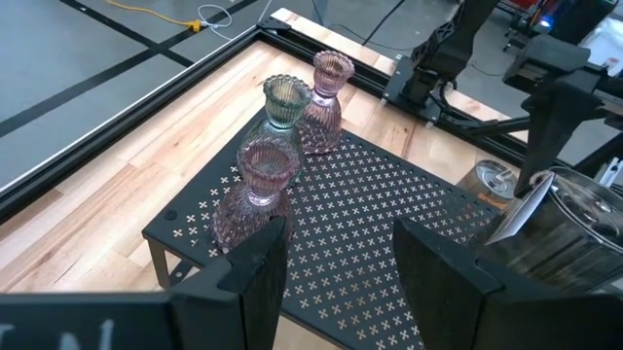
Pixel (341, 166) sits 33.6 centimeters from the camera.
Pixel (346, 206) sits 30.6 centimeters from the camera.
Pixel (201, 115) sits 51.7 centimeters from the camera.
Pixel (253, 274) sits 6.6 centimeters from the camera.
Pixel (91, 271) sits 33.6 centimeters from the camera.
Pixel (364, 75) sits 70.5 centimeters from the camera.
